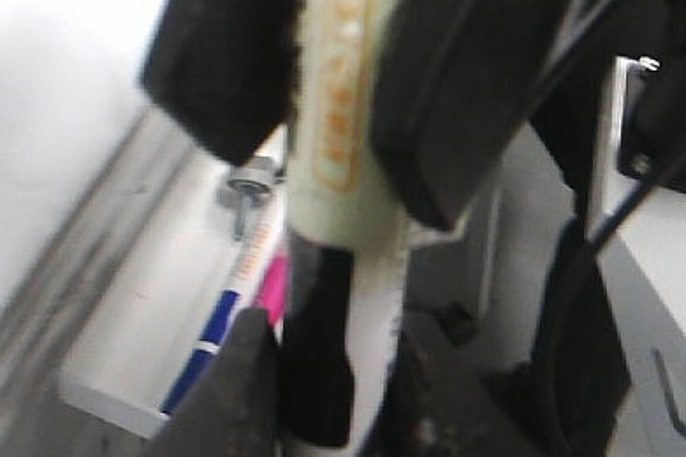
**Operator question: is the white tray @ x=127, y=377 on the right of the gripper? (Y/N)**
N

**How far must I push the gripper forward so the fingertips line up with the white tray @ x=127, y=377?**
22.3 cm

